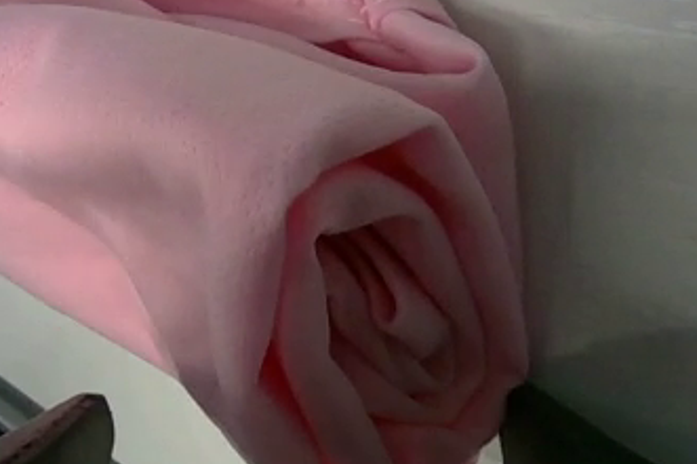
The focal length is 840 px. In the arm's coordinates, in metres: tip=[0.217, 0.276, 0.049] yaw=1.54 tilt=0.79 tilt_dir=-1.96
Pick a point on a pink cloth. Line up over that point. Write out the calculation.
Pink cloth: at (234, 161)
Spot straight below the gripper: (392, 344)
Gap right in the image ≈ 0.011 m, after correcting for the viewing angle (in raw pixels, the point is left of the landing spot)
Gap up in the image ≈ 0.059 m
Image right, in the arm's axes = (cos(yaw), sin(yaw)) = (cos(1.54), sin(1.54)) = (0.031, 1.000)
Image up, in the arm's axes = (-sin(yaw), cos(yaw)) = (-1.000, 0.031)
Move = gap right · image right + gap up · image up = 0.011 · (0.031, 1.000) + 0.059 · (-1.000, 0.031) = (-0.059, 0.013) m
Goal = tip + move = (0.217, 0.276) + (-0.059, 0.013) = (0.158, 0.289) m
Distance to move = √((-0.059)² + 0.013²) = 0.060 m
Already lined up (within 0.02 m)? 0.060 ≥ 0.02, so no
